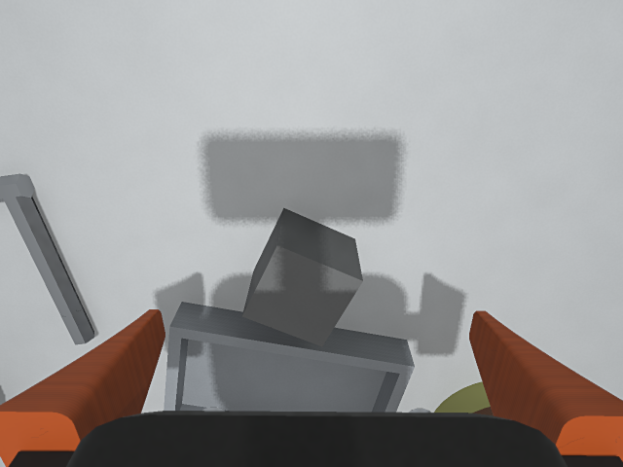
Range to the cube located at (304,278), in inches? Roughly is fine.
6 inches

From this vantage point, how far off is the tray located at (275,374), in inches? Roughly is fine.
8 inches

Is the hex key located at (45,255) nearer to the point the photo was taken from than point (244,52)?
no

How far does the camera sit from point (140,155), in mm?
163 millimetres

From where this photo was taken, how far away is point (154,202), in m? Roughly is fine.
0.17 metres

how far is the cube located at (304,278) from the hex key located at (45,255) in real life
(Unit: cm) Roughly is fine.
11 centimetres

